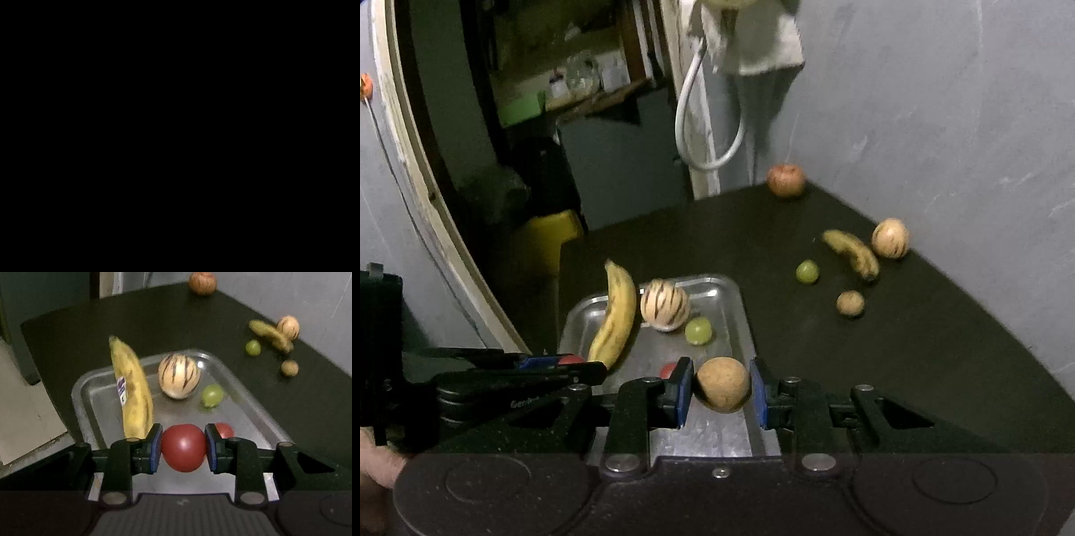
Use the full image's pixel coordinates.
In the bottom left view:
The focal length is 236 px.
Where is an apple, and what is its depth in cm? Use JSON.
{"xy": [202, 282], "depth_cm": 50.7}
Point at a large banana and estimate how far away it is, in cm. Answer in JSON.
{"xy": [134, 393], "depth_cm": 24.4}
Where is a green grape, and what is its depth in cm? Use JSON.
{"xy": [212, 395], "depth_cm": 28.2}
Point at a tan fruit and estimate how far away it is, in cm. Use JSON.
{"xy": [289, 367], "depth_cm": 35.4}
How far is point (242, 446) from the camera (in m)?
0.104
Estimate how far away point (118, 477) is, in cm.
7.7
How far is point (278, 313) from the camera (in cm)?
51.1
